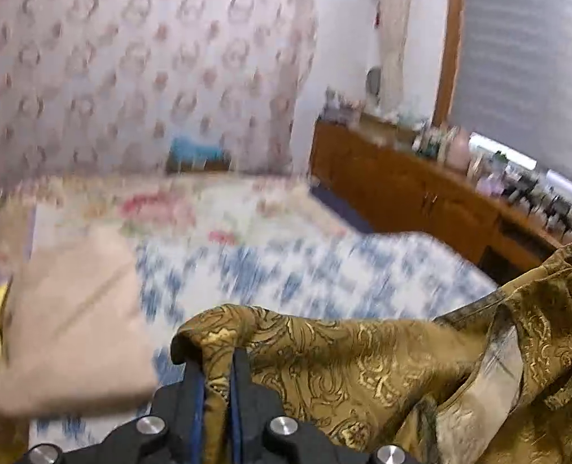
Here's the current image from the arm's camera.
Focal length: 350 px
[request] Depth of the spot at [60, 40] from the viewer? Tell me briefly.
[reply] In this image, the depth of the spot at [60, 40] is roughly 1.45 meters.
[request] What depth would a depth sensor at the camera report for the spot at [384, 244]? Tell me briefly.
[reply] From where the picture was taken, the spot at [384, 244] is about 0.61 meters away.
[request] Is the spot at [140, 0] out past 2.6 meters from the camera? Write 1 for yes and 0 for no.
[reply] 0
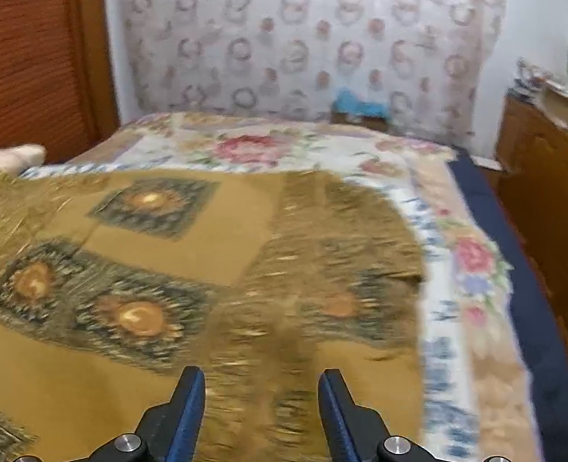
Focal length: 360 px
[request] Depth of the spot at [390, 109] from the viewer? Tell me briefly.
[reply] In this image, the depth of the spot at [390, 109] is roughly 1.96 meters.
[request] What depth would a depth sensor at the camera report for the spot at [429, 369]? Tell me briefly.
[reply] From where the picture was taken, the spot at [429, 369] is about 0.19 meters away.
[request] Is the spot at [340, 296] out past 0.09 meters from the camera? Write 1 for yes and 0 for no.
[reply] 1
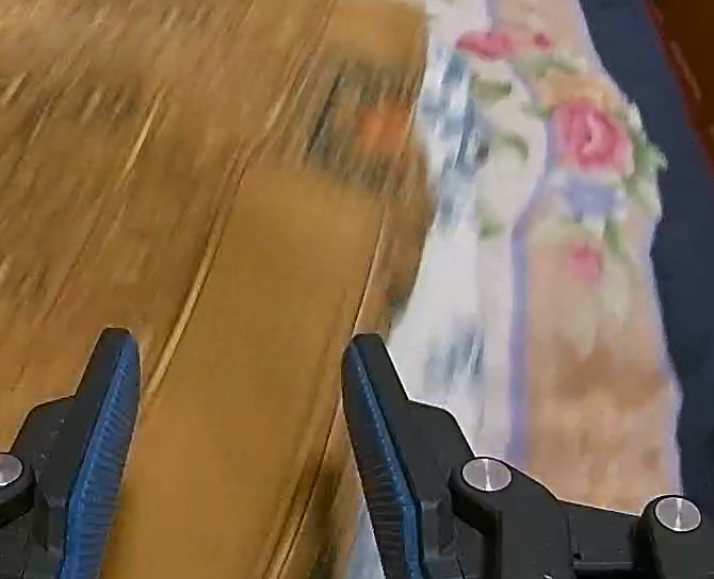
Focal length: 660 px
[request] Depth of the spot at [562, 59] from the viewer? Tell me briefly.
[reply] In this image, the depth of the spot at [562, 59] is roughly 0.83 meters.
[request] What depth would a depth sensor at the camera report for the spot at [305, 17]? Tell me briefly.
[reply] From where the picture was taken, the spot at [305, 17] is about 0.26 meters away.
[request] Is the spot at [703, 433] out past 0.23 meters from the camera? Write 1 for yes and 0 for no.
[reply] 1
